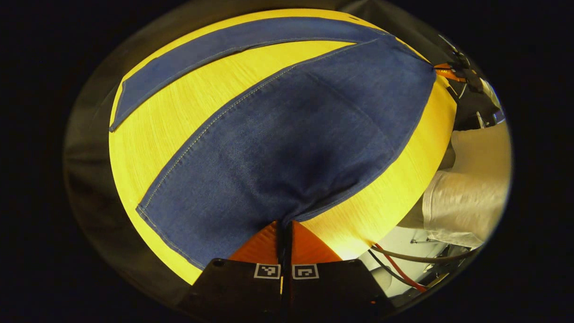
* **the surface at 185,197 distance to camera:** 14 centimeters
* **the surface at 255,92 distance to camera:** 17 centimeters
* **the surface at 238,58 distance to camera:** 18 centimeters
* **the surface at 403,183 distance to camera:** 16 centimeters
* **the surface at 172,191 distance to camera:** 14 centimeters
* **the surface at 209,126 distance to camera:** 16 centimeters
